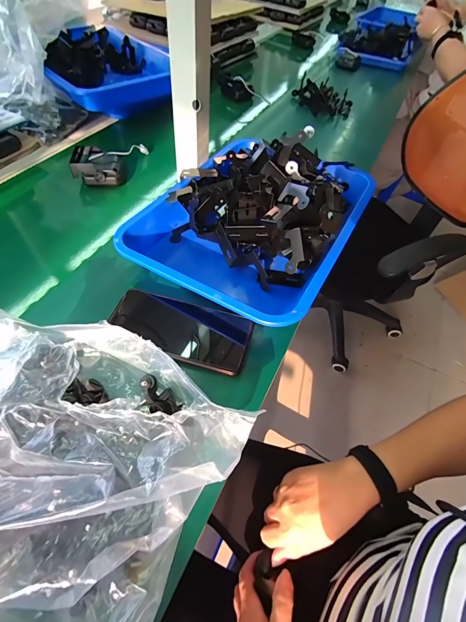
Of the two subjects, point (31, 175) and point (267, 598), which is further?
point (31, 175)

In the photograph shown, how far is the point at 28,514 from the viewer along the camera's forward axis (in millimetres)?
188

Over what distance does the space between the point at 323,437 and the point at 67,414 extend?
38.45 inches

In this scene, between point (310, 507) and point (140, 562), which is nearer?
point (140, 562)

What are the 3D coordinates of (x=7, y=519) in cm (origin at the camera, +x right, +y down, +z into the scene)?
(-13.8, 12.8, 19.0)

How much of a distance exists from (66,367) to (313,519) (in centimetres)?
29.8

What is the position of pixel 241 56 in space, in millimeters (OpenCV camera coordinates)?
(28, -821, 996)

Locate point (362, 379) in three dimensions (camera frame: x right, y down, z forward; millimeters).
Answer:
(488, 258, 1166)

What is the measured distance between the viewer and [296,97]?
83.8 cm

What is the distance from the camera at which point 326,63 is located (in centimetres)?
109.7

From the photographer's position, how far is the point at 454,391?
117.8cm

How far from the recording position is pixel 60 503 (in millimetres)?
193

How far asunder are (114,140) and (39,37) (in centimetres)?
20.2

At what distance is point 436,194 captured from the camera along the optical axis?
962 mm

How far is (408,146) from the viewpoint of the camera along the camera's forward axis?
3.252ft

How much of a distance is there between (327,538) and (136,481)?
0.814 feet

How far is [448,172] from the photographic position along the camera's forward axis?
2.942ft

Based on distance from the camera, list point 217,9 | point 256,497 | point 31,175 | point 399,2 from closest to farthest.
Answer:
point 256,497 < point 31,175 < point 217,9 < point 399,2

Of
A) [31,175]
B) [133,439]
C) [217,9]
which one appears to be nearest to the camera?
[133,439]

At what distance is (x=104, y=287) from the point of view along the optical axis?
16.01 inches

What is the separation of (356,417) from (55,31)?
4.162ft

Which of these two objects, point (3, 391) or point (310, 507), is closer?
point (3, 391)

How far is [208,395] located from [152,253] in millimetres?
236
